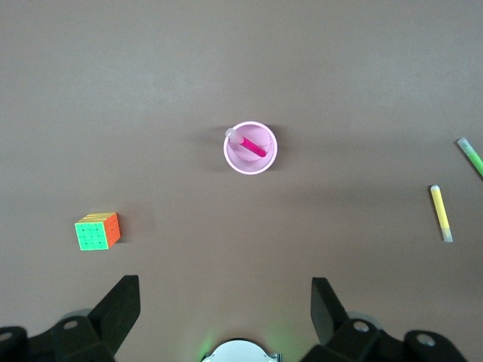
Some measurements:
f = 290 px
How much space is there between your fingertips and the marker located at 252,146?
~0.391 m
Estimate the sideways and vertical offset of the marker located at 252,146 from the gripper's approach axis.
right by 0.026 m / up by 0.098 m
